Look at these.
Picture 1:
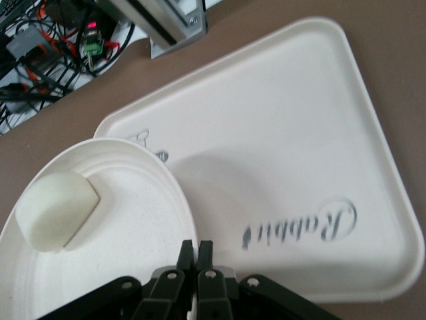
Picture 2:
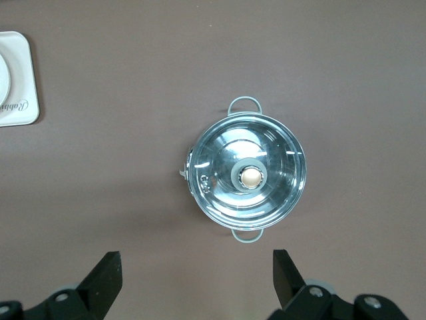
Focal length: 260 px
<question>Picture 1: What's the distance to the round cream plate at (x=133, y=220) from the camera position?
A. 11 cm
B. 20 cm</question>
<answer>B</answer>
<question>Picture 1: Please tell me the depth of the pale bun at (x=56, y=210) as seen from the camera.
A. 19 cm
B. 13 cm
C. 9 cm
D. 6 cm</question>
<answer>A</answer>
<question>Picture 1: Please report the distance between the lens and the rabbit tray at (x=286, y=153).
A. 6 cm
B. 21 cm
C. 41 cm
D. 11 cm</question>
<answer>B</answer>
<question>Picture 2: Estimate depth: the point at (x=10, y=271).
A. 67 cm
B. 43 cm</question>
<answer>A</answer>
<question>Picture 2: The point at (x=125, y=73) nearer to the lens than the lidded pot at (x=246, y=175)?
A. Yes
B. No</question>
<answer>B</answer>
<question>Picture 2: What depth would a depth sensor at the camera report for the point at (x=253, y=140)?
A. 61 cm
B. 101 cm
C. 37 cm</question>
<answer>A</answer>
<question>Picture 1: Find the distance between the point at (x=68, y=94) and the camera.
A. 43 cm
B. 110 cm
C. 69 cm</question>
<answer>A</answer>
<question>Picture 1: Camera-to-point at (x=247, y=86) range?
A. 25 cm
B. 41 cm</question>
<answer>A</answer>
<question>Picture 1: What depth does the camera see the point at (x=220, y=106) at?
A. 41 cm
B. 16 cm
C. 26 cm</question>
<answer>C</answer>
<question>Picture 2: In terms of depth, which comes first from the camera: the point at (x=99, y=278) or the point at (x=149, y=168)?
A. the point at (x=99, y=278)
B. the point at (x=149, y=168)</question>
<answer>A</answer>
